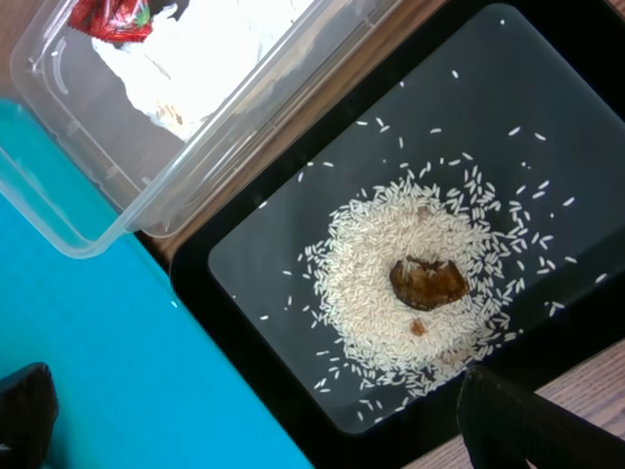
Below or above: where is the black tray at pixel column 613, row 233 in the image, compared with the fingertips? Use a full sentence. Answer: In the image, the black tray at pixel column 613, row 233 is above the fingertips.
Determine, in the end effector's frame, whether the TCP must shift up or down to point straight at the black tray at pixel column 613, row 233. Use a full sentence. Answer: To aim directly at the black tray at pixel column 613, row 233, the end effector must shift, in its own frame, down.
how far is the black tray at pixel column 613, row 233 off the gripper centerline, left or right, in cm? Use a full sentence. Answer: The left-right offset of the black tray at pixel column 613, row 233 with respect to the end effector is 20.3 cm right.
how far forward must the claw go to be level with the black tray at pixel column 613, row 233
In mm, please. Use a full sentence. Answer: The black tray at pixel column 613, row 233 lies ahead of the gripper tips, along the gripper axis, by 146 mm.
